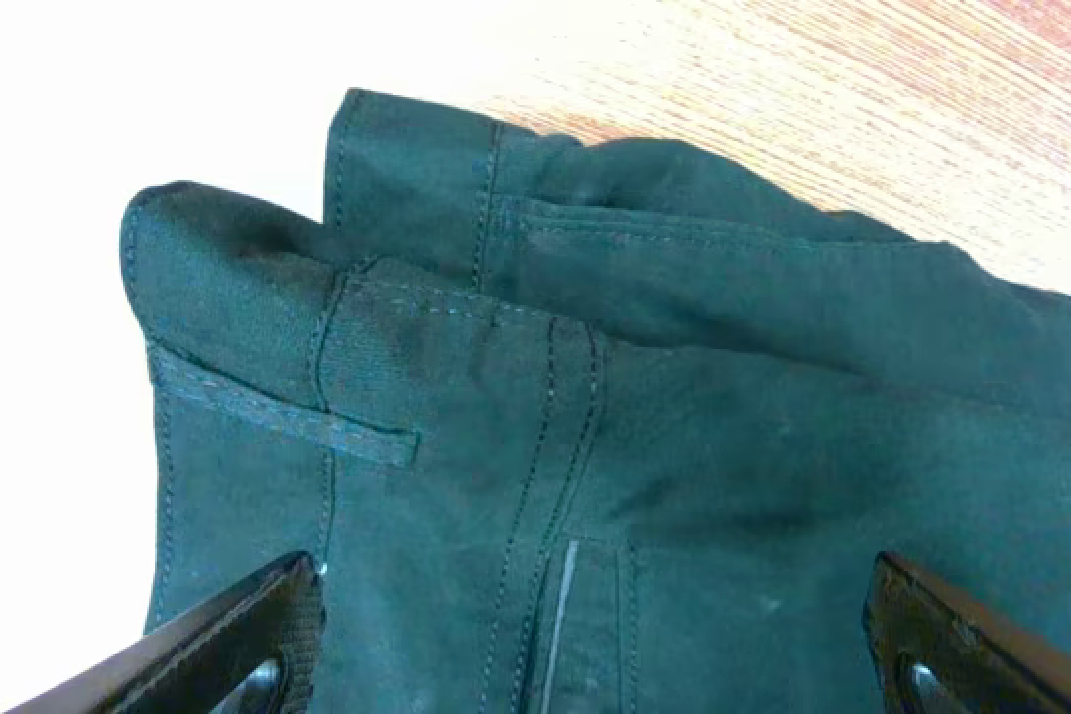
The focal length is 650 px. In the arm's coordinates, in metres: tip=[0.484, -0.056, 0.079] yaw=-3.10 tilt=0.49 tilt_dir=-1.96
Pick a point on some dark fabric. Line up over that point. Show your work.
Dark fabric: at (595, 387)
Spot straight below the gripper: (530, 477)
Gap right in the image ≈ 0.017 m
Gap up in the image ≈ 0.025 m
Image right, in the arm's axes = (cos(yaw), sin(yaw)) = (cos(-3.10), sin(-3.10)) = (-0.999, -0.042)
Image up, in the arm's axes = (-sin(yaw), cos(yaw)) = (0.042, -0.999)
Move = gap right × image right + gap up × image up = 0.017 × (-0.999, -0.042) + 0.025 × (0.042, -0.999) = (-0.016, -0.026) m
New position = tip + move = (0.484, -0.056) + (-0.016, -0.026) = (0.468, -0.082) m
Distance to move = √((-0.016)² + (-0.026)²) = 0.031 m
Lined up already (within 0.02 m)? 0.031 ≥ 0.02, so no
